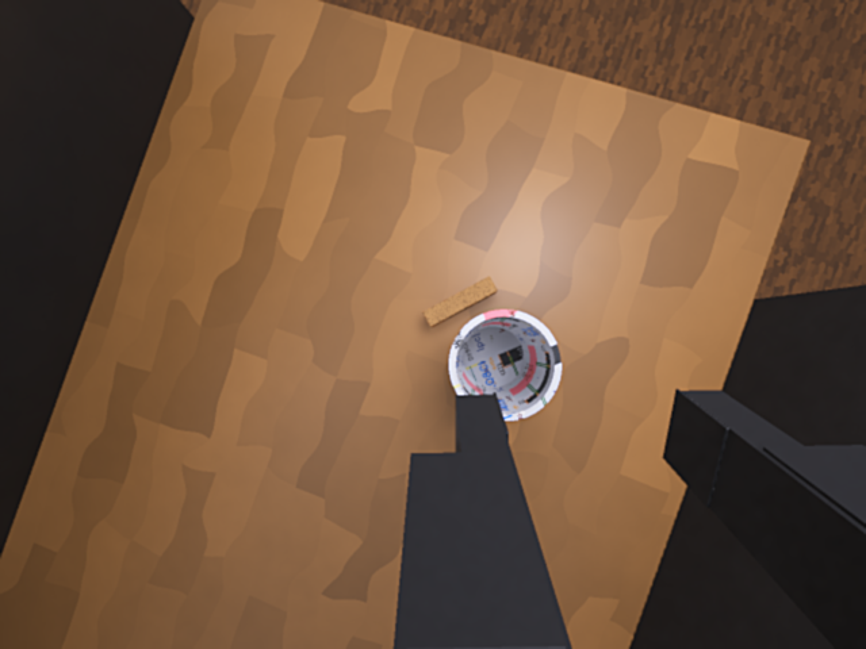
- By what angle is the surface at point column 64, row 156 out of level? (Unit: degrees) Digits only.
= 90
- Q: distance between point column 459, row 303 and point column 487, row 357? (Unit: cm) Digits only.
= 6
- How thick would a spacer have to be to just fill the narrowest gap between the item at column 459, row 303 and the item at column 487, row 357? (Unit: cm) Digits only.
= 2
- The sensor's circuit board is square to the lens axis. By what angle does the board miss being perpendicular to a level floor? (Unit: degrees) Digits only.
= 85
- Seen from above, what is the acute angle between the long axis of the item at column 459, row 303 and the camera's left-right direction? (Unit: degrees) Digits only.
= 28
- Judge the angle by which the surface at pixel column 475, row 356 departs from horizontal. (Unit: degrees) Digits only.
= 0
